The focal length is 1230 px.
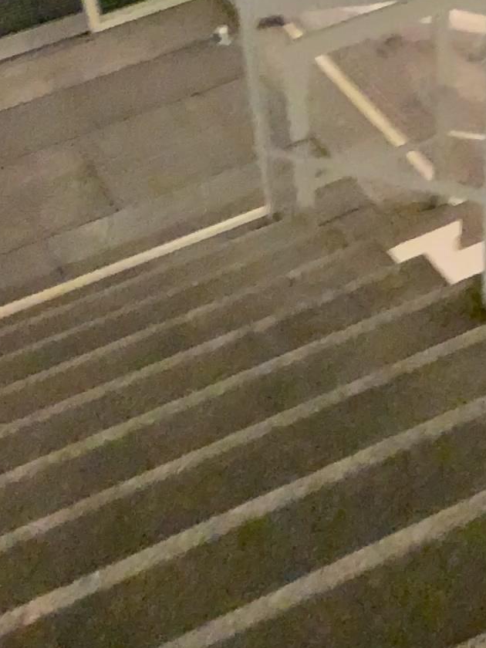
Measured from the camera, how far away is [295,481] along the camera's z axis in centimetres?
231

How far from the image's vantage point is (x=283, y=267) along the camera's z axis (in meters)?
3.77

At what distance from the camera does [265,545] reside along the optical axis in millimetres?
2123

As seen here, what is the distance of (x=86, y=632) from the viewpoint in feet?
6.71

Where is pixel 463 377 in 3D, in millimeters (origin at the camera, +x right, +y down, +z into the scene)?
(453, 110, 2535)

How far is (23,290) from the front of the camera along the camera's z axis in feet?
14.4

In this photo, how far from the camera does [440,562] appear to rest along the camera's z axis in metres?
1.90

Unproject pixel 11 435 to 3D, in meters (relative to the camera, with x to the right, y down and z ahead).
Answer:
(-0.56, 0.27, 3.04)

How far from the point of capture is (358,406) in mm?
2548

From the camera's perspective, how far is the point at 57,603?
214 cm

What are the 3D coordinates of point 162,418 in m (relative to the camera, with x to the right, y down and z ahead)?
(-0.18, 0.21, 2.83)

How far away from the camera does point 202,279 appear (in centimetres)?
389
